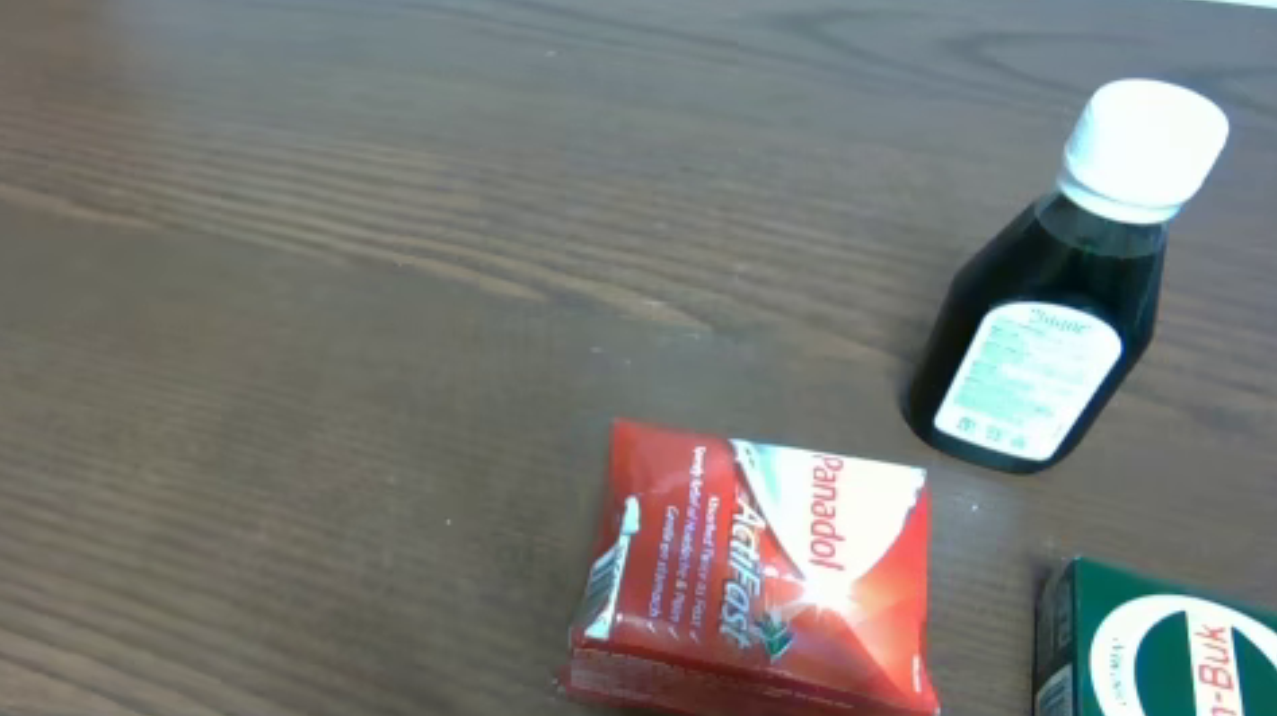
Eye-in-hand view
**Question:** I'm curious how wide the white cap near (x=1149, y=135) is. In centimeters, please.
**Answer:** 3.0 cm

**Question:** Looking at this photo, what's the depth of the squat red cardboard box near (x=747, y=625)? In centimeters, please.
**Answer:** Somewhere near 20.1 cm.

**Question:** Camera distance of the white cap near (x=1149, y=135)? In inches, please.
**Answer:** Looks like 7.7 in.

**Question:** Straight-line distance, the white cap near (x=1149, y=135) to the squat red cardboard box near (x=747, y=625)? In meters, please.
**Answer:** roughly 0.143 m

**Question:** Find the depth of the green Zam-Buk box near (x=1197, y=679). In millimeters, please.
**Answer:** Maybe 200 mm.

